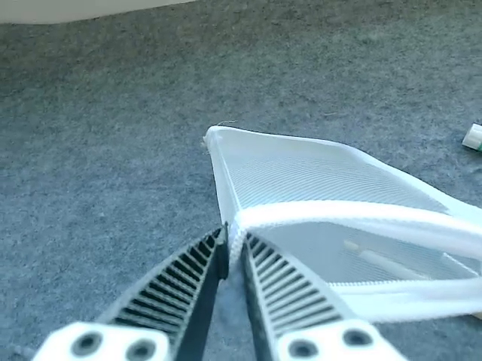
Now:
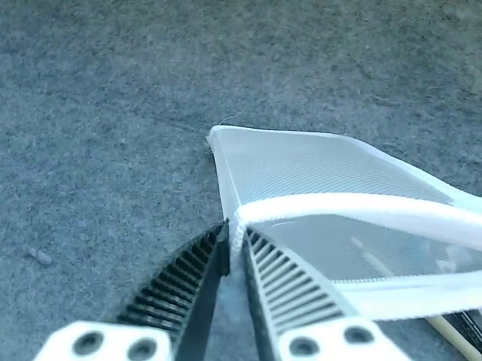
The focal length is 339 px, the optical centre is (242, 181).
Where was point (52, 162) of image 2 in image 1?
[51, 246]
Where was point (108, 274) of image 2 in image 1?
hidden
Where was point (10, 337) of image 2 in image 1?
out of view
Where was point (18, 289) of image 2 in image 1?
out of view
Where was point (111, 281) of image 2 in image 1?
hidden
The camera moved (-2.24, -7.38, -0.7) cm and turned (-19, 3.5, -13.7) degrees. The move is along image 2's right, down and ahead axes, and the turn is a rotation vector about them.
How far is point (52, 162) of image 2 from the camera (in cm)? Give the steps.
Match in image 1: (51, 246)
Lens distortion: small
With the camera's turn undone = (51, 246) rotated by (19, -3.5, 13.7) degrees = (23, 81)
Disparity in y = 81 - 162 = -81 px
Pixels from centre = 81 - 181 = -100 px
Depth = (focal length · move down - pixels from centre · move ahead) / disparity = (339 · (-7.38) - (-100) · (-0.7)) / (-81) = (-2501.82 - 70) / (-81) = -2571.82 / (-81) = 31.8 cm
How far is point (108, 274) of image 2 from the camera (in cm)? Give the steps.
Match in image 1: hidden, so can't triangulate
Depth by eye ≈ 29.4 cm
